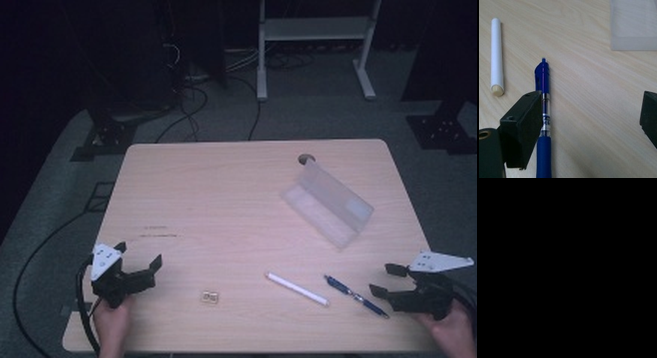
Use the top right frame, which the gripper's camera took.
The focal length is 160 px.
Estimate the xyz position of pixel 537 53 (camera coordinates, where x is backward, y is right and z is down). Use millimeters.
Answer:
(-208, -39, -45)

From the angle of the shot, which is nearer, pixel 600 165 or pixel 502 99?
pixel 600 165

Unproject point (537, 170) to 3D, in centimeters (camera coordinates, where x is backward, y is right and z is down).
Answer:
(-12.3, -2.3, 6.1)

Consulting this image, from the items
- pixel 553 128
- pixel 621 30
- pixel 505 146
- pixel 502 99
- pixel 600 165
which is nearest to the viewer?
pixel 505 146

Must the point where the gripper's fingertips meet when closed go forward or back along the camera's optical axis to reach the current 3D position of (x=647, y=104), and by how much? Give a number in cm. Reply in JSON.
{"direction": "back", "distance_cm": 2.2}

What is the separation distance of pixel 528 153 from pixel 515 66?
0.143 m

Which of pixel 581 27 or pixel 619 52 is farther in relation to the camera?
pixel 581 27

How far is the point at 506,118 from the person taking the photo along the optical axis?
0.222ft

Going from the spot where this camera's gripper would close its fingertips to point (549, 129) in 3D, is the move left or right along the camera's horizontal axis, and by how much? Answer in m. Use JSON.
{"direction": "left", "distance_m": 0.031}

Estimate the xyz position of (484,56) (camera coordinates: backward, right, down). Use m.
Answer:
(-0.218, -0.110, -0.043)

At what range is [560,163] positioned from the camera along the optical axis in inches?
5.06

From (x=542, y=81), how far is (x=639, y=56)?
11.4cm

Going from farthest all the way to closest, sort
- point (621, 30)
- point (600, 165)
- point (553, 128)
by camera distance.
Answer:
point (621, 30), point (553, 128), point (600, 165)

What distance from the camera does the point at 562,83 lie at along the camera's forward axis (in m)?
0.175

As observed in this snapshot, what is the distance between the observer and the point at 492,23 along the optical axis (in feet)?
0.805

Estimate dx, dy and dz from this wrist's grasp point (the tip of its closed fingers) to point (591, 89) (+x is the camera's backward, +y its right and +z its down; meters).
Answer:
(-0.052, 0.010, -0.005)

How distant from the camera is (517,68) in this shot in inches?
7.76

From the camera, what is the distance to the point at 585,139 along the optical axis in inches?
5.38

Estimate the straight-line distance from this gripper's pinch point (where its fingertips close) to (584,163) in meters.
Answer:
0.054

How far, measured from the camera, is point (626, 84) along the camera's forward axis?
0.531 feet

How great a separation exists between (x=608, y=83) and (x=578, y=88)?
3.2 centimetres

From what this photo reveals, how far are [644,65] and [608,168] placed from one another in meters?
0.114

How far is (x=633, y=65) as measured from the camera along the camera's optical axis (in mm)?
174

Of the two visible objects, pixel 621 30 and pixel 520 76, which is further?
pixel 621 30

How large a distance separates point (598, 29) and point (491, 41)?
0.145 meters

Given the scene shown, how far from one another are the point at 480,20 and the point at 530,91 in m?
0.187

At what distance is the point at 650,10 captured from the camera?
228 millimetres
